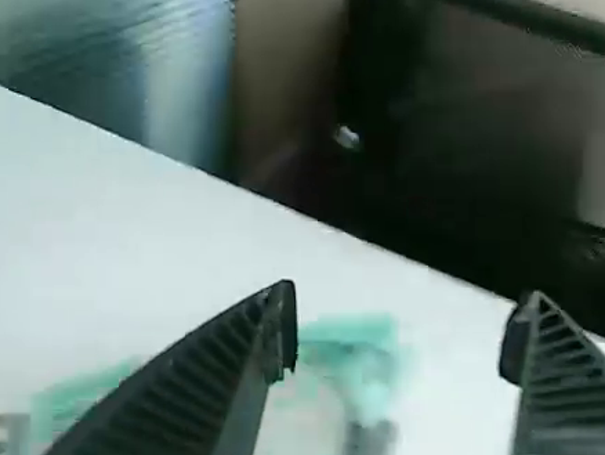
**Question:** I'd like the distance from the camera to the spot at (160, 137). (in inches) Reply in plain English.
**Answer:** The z-distance from the camera to the spot at (160, 137) is 48.1 inches.

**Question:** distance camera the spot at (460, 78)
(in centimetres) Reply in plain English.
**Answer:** Looking through the camera, the spot at (460, 78) is about 72.3 centimetres away.

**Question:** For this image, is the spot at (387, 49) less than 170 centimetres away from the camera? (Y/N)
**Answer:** Y

